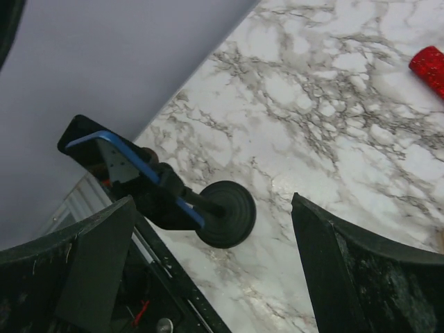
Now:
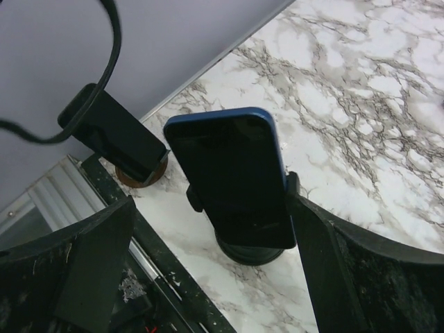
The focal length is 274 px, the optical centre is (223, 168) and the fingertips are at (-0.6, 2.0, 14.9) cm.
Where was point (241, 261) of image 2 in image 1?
[214, 245]
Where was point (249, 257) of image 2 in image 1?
[220, 241]
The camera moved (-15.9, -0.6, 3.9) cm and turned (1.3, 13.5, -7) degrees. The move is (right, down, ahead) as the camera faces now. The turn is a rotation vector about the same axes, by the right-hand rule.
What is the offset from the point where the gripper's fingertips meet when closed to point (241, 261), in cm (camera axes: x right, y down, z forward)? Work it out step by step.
Match in image 1: (214, 245)
Lens distortion: small
With the camera's turn undone = (214, 245) rotated by (-1.3, -13.5, 7) degrees = (137, 249)
Shift in x = 137 - 241 = -104 px
Pixels from centre = 137 - 223 = -86 px
Depth = (focal length * move right - pixels from centre * move ahead) / shift = (274 * (-15.9) - (-86) * 3.9) / (-104) = (-4356.6 - (-335.4)) / (-104) = -4021.2 / (-104) = 38.7 cm
Right of the camera ~ 2.4 cm
Down from the camera ~ 13.2 cm
From the fingertips = (right, down, depth) - fingertips = (2.4, 13.2, 38.7) - (-0.6, 2.0, 14.9) = (3.0, 11.2, 23.8) cm
Between the fingers? no
